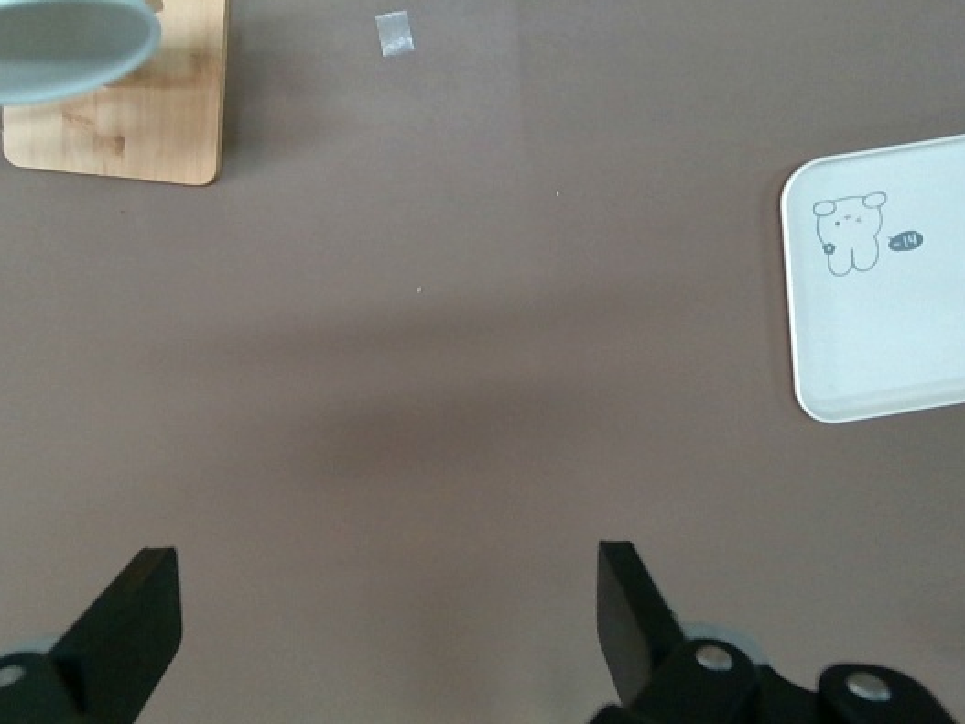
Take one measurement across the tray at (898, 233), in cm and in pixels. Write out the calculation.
True size ≈ 22.0 cm
Opposite edges: (897, 147), (917, 410)
Apparent size = √((917 − 897)² + (410 − 147)²) = 264 px
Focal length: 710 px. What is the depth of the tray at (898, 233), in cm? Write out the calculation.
Distance from the camera = focal length × true size ÷ apparent size = 710 × 22.0 ÷ 264 = 59.2 cm
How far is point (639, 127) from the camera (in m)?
0.552
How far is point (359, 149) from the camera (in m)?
0.551
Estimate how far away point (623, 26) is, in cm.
53.8
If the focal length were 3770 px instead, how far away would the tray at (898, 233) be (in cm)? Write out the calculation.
Distance from the camera = focal length × true size ÷ apparent size = 3770 × 22.0 ÷ 264 = 314.2 cm
